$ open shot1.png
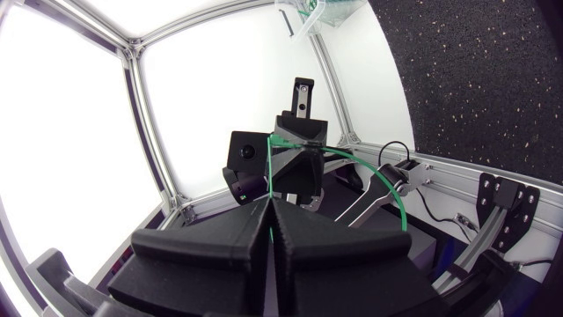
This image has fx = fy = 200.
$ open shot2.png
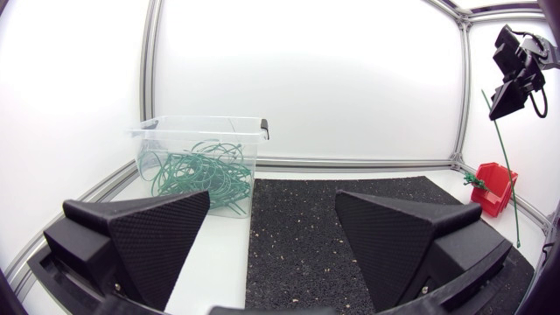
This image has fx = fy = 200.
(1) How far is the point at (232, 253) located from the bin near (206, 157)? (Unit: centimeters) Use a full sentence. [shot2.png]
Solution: The segment joining the point at (232, 253) and the bin near (206, 157) has a length of 16.4 cm.
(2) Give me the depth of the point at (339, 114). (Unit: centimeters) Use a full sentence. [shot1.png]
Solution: The z-distance from the camera to the point at (339, 114) is 78.1 cm.
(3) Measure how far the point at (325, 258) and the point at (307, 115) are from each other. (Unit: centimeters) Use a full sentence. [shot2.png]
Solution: Taking depth into account, the point at (325, 258) and the point at (307, 115) are 44.5 cm apart.
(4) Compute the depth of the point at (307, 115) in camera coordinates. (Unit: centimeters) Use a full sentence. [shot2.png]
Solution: The range from the camera to the point at (307, 115) is 61.7 cm.
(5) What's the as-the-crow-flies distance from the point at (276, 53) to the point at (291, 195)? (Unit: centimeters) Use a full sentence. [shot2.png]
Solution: Taking depth into account, the point at (276, 53) and the point at (291, 195) are 40.8 cm apart.
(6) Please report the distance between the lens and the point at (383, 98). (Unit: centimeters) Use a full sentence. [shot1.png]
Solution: The depth of the point at (383, 98) is 52.3 cm.
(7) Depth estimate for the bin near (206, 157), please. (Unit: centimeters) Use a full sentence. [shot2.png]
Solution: The camera is separated from the bin near (206, 157) by 32.2 cm.
